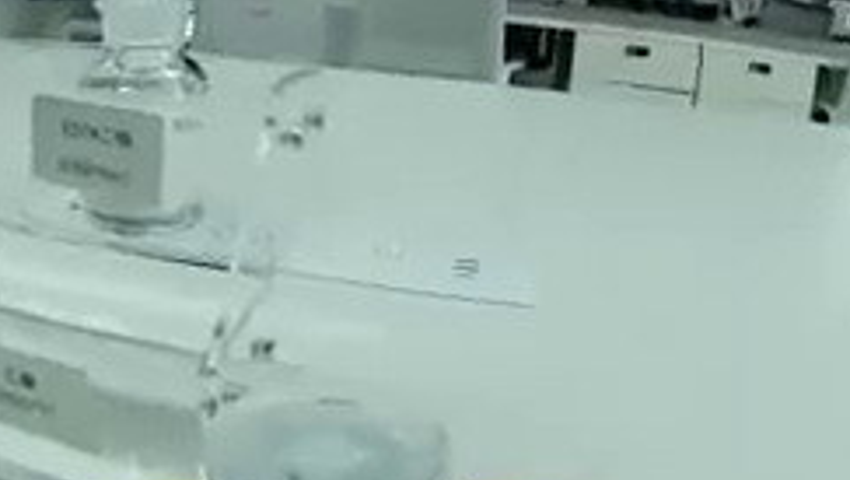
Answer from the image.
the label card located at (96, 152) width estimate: 31 mm.
